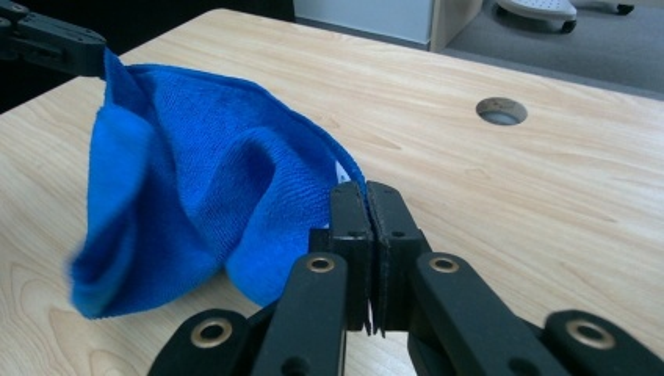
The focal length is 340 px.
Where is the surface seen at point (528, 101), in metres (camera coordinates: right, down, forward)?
(0.210, -0.093, 0.358)

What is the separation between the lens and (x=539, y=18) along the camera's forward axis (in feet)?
5.125

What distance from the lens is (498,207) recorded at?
271 mm

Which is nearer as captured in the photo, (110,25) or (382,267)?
(382,267)

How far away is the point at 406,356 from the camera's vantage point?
0.676ft

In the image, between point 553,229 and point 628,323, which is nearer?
point 628,323

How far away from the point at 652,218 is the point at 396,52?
1.071 feet

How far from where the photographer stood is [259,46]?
0.509m

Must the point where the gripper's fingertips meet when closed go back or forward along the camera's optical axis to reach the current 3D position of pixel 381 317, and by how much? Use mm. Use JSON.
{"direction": "back", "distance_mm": 32}

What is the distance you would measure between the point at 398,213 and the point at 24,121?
0.547 m

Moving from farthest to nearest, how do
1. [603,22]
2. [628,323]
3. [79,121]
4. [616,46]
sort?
[603,22], [616,46], [79,121], [628,323]

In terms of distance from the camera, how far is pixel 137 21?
43.21 inches

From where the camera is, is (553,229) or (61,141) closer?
(553,229)

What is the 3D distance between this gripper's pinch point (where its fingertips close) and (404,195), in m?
0.185

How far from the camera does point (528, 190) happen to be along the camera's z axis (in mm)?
279

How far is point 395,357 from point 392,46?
40.1 centimetres

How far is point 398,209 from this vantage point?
0.299 feet

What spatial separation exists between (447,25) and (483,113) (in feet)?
4.582

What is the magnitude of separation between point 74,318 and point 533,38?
1909 mm

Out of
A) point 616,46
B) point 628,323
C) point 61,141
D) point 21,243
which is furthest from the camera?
point 616,46

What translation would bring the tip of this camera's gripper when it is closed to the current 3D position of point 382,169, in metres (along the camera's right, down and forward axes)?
(0.039, -0.026, 0.200)

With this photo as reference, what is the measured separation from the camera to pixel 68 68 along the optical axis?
209mm

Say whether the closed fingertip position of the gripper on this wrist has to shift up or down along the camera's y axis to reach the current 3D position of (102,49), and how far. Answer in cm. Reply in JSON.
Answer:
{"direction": "up", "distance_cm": 9.5}

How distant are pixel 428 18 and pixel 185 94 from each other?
1474 millimetres

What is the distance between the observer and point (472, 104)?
1.196ft

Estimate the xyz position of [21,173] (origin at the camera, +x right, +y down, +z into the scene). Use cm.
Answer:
(-33.5, -1.7, 36.5)

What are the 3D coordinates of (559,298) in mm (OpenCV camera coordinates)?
(149, 71, 219)
